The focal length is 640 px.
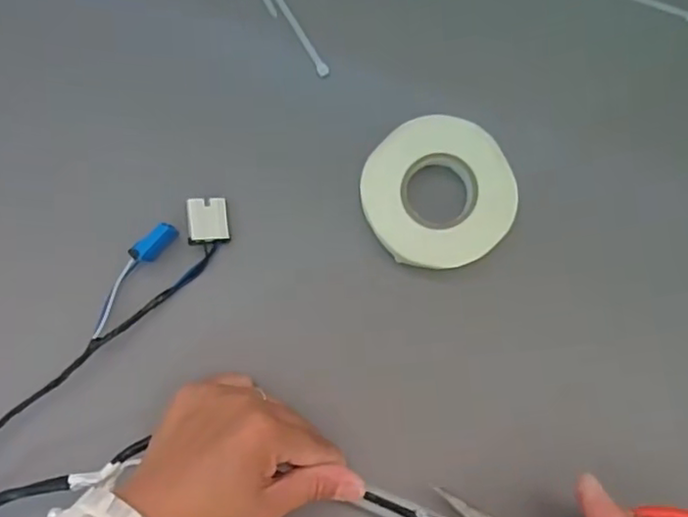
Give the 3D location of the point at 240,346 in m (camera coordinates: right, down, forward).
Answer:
(-0.063, 0.054, 0.386)

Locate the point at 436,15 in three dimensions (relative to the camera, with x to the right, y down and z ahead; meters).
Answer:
(0.057, -0.149, 0.395)

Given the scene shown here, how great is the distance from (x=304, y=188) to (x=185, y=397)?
0.143 meters

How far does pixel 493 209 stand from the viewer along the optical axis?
0.369 metres

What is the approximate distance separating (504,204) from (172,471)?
0.754 feet

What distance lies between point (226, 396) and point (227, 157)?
0.492 ft

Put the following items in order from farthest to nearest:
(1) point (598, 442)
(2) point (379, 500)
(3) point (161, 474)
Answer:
(1) point (598, 442) > (2) point (379, 500) > (3) point (161, 474)

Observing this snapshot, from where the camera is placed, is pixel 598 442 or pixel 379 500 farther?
pixel 598 442

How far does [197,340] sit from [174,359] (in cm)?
1.7

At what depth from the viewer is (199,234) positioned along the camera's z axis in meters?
0.378

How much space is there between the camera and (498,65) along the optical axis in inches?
15.88

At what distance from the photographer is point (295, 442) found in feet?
1.111

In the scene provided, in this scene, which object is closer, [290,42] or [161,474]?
[161,474]

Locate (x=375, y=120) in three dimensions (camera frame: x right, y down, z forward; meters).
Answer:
(0.020, -0.086, 0.399)

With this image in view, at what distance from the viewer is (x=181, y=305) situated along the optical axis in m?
0.387

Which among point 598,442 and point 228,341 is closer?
point 228,341

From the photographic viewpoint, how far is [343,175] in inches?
15.58

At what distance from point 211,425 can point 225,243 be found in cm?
11.3

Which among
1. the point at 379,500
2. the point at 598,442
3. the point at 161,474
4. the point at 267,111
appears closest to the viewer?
the point at 161,474

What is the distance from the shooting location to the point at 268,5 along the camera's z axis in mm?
395

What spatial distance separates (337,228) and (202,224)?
0.082 m

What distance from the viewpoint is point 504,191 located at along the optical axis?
1.208 feet

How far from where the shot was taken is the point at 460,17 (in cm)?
39.7
